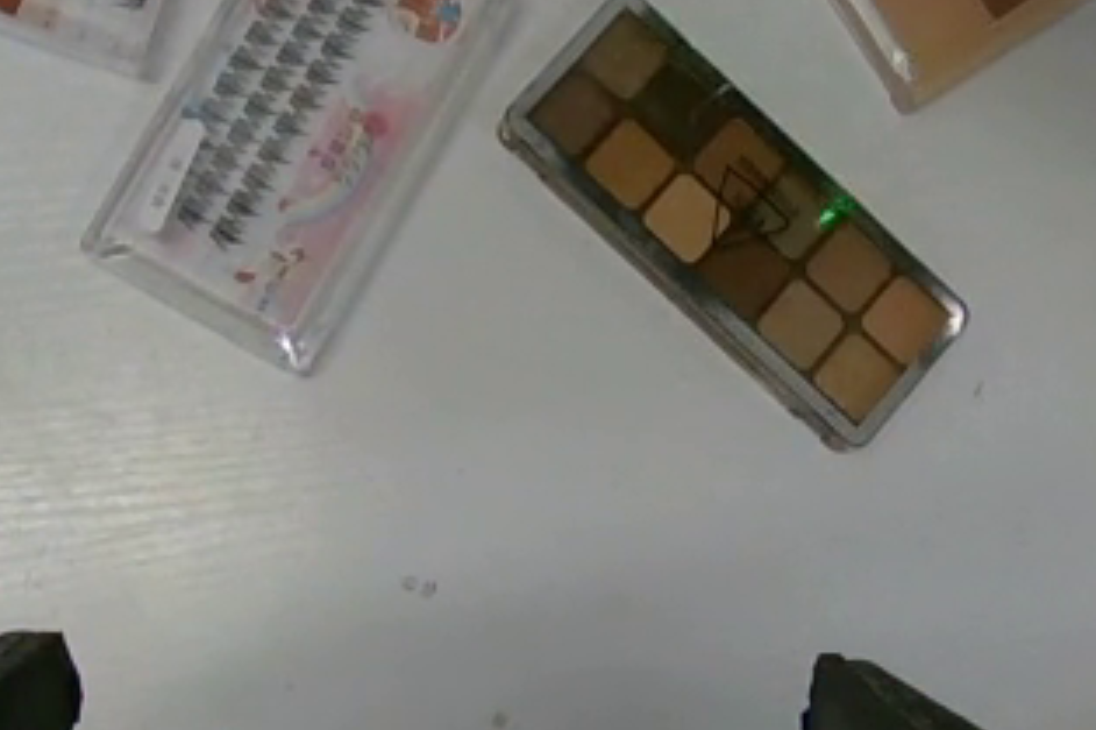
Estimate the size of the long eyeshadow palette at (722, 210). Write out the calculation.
True size ≈ 13.0 cm
Edges: (560, 58), (910, 388)
Size in the image = sqrt((910 - 560)^2 + (388 - 58)^2) = 481 px
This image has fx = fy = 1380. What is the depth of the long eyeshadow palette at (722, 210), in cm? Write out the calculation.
Distance from the camera = focal length * true size / size in the image = 1380 * 13.0 / 481 = 37.3 cm
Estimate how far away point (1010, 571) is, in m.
0.380
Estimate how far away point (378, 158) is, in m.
0.356
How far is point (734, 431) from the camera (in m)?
0.369
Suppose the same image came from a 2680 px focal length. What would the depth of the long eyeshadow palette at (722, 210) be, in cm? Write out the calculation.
Distance from the camera = focal length * true size / size in the image = 2680 * 13.0 / 481 = 72.4 cm
